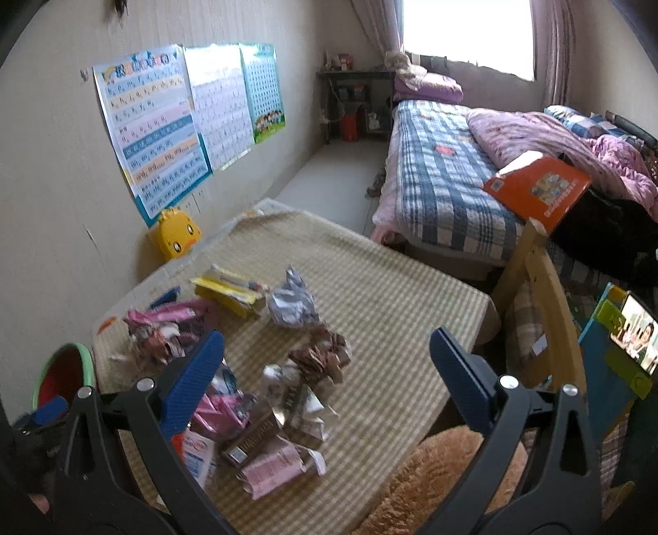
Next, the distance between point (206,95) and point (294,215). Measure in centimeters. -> 76.2 centimeters.
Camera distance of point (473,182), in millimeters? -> 535 millimeters.
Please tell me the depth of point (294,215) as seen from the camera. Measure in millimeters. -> 539 millimeters.
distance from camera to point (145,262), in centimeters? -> 69.5 centimeters.
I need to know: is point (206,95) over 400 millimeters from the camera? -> Yes.
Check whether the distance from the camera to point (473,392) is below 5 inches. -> Yes.
